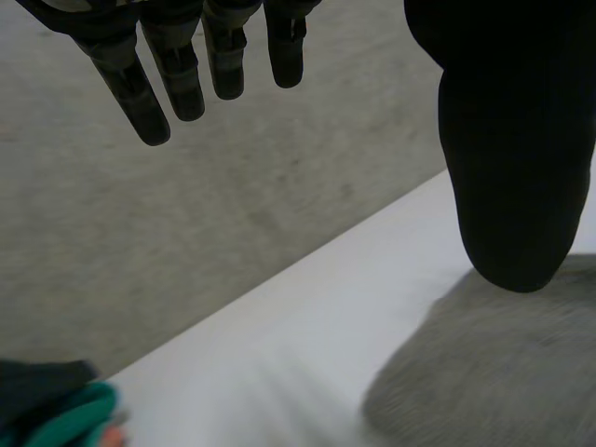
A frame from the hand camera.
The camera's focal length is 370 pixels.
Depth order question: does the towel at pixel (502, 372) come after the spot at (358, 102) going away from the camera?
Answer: no
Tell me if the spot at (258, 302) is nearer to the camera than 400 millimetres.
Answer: no
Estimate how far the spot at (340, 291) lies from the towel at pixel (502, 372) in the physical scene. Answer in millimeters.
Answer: 249 millimetres
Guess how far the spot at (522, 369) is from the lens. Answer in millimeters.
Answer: 249 millimetres
